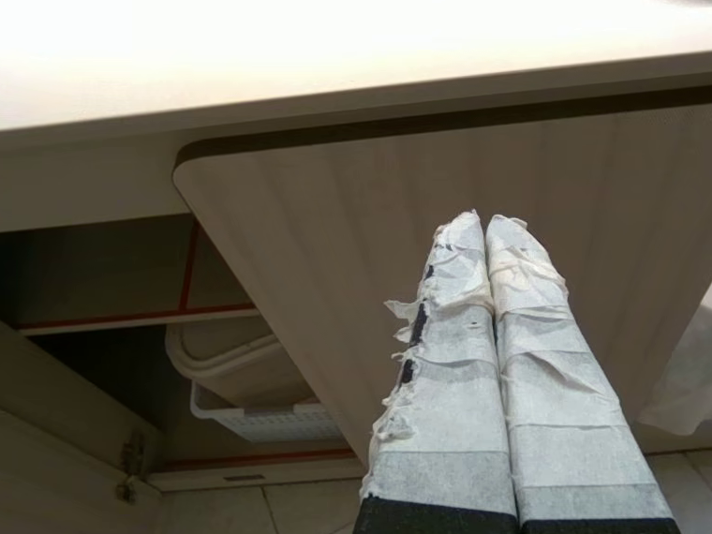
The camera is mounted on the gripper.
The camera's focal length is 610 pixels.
<question>Estimate how far from the lens the white basket located at 254,412 is. Use millimeters.</question>
<answer>Close to 985 mm.</answer>
<question>How far from the camera would you say the point at 68,532 is? Use millimeters.</question>
<answer>It's about 925 mm away.</answer>
<question>Checking: how far is the point at 386,373 from my camera right now? Use millimeters.</question>
<answer>That's 681 mm.</answer>
